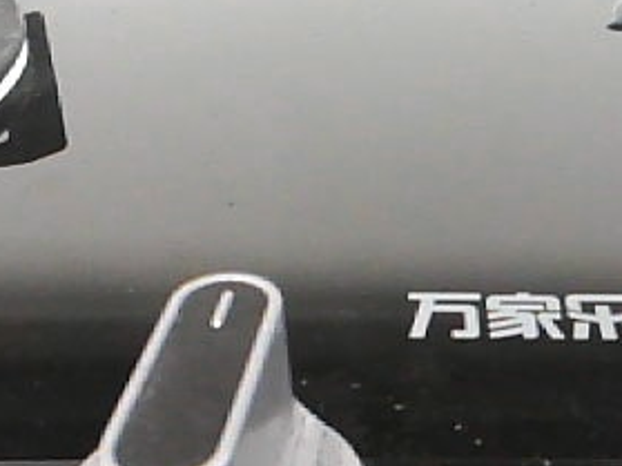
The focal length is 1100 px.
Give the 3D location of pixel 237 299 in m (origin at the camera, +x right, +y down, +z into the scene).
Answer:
(-0.010, 0.009, 0.156)

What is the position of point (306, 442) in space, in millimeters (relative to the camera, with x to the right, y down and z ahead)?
(-1, 30, 156)

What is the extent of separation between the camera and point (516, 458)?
18.3cm

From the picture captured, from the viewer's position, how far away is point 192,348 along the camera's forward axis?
14.7cm

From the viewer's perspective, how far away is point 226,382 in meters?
0.140

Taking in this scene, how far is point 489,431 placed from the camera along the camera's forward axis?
0.623 ft

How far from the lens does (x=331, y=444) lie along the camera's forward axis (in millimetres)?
158

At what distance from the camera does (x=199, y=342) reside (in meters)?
0.147

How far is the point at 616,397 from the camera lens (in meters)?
0.196

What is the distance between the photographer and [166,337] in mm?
149

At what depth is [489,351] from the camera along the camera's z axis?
210 millimetres
